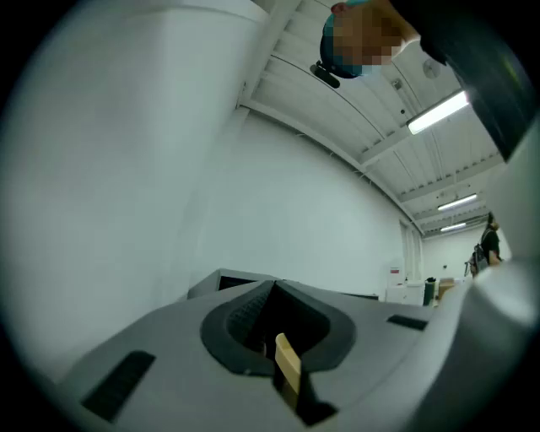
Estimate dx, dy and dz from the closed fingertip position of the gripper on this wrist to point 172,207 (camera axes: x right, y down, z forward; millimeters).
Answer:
(-573, -108, 510)

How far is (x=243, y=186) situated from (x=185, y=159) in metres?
0.491

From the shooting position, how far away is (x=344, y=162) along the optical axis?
1.677 m

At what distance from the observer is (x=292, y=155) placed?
1.311m

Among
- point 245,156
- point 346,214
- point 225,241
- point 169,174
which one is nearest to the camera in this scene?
point 169,174

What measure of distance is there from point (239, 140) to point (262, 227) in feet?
2.894

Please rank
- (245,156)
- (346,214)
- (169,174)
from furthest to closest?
(346,214) → (245,156) → (169,174)

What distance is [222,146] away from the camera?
40.16 inches

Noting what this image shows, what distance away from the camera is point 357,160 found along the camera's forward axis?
64.53 inches

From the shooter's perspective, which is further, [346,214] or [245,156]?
[346,214]

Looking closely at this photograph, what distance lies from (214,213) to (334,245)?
115.6 centimetres

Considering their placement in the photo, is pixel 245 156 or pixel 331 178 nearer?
pixel 245 156

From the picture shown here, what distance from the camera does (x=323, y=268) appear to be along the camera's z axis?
3.603ft

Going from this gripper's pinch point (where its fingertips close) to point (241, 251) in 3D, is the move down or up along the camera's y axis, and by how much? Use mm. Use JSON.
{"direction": "down", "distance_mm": 196}

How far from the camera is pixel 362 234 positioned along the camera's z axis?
4.697ft

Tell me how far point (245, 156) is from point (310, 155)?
2.648ft

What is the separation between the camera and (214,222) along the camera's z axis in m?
0.871

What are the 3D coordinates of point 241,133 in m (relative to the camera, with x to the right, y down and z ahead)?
(-0.304, -0.852, 1.153)

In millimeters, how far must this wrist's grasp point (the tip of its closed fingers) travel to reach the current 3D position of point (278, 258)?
905

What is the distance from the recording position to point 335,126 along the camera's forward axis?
134.4 centimetres

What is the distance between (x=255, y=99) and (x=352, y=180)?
1.681 metres

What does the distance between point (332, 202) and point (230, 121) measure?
1.413 m

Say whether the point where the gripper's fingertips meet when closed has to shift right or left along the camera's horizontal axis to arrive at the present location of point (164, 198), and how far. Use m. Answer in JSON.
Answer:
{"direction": "left", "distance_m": 0.548}

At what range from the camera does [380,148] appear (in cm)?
131.6

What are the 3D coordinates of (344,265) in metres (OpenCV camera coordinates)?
(0.781, 0.522, 1.201)

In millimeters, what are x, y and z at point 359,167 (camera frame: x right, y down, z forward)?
(1383, -771, 1685)

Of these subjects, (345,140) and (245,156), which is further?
(345,140)
